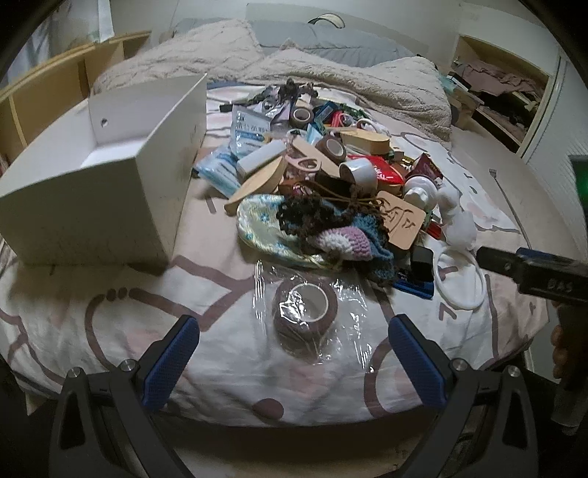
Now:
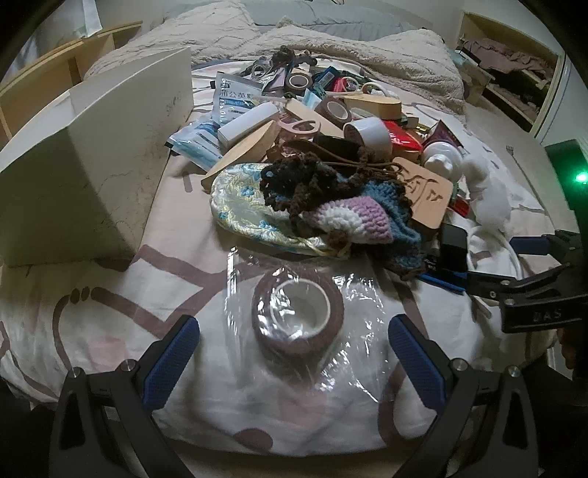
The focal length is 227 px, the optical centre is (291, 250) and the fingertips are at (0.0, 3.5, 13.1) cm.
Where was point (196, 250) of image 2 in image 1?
[224, 262]
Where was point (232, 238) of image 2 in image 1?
[254, 253]
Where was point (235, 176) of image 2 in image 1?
[254, 204]
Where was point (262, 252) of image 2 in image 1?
[280, 264]
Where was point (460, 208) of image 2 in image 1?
[433, 231]
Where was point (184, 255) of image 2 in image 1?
[215, 265]
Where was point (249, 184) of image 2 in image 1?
[266, 212]
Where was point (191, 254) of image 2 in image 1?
[221, 264]
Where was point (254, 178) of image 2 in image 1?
[269, 207]
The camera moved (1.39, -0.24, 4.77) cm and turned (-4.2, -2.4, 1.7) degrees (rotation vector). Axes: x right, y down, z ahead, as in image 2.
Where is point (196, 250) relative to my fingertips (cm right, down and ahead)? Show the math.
In image 1: (224, 262)
Lens distortion: too large to triangulate
Depth by eye ≈ 13.8 cm
Right of the camera ≈ -6.2 cm
Down from the camera ≈ 0.0 cm
From the fingertips = (right, down, depth) - fingertips = (-6.2, 0.0, 13.8) - (0.0, 3.5, 13.1) = (-6.2, -3.5, 0.7) cm
Between the fingers? no
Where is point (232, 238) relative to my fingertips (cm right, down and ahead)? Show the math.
In image 1: (254, 253)
Lens distortion: small
Corrected for the turn = (254, 253) rotated by (4.2, 2.4, -1.7) degrees = (264, 237)
Shift in x = 264 - 232 = 32 px
Pixels from centre = 264 - 291 = -27 px
Depth = (focal length * move right - pixels from centre * move ahead) / shift = (227 * 1.39 - (-27) * 4.77) / 32 = (315.53 - (-128.79)) / 32 = 444.32 / 32 = 13.9 cm
Right of the camera = (x - centre x) * depth / focal length = (232 - 291) * 13.9 / 227 = -3.6 cm
Down from the camera = (y - centre y) * depth / focal length = (238 - 250) * 13.9 / 227 = -0.7 cm
From the fingertips = (right, down, depth) - fingertips = (-3.6, -0.7, 13.9) - (0.0, 3.5, 13.1) = (-3.6, -4.2, 0.8) cm
Between the fingers? no
